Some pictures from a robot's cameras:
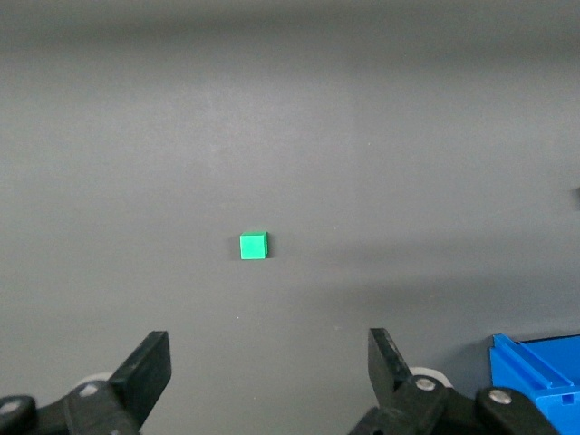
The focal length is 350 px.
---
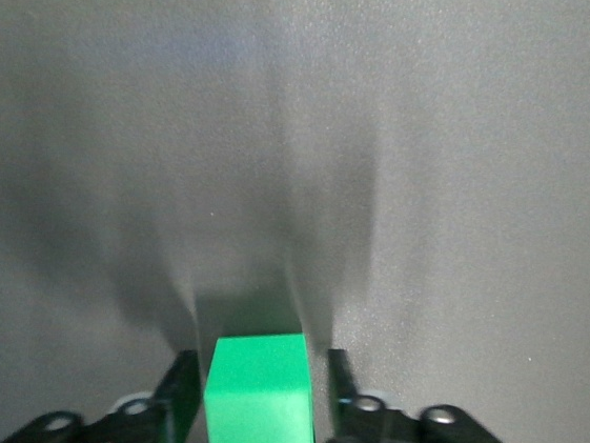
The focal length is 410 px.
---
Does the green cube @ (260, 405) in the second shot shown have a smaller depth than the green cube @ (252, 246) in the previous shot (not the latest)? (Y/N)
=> Y
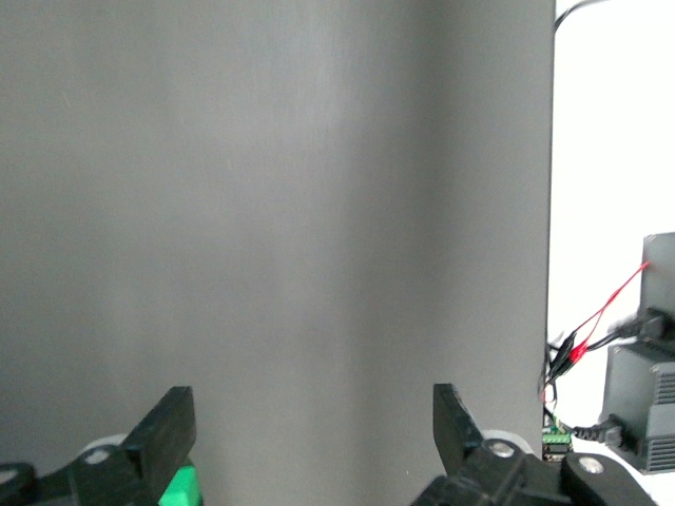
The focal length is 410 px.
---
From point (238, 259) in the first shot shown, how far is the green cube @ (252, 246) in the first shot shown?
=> 4.2 cm
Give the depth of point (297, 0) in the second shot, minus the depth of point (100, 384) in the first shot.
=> 2.9 cm
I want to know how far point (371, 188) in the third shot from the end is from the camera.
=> 53.2 cm
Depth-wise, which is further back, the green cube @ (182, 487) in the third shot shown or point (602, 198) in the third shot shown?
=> point (602, 198) in the third shot shown
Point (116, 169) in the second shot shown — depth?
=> 14.8 cm
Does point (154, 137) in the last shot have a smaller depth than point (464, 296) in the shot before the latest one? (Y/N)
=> N
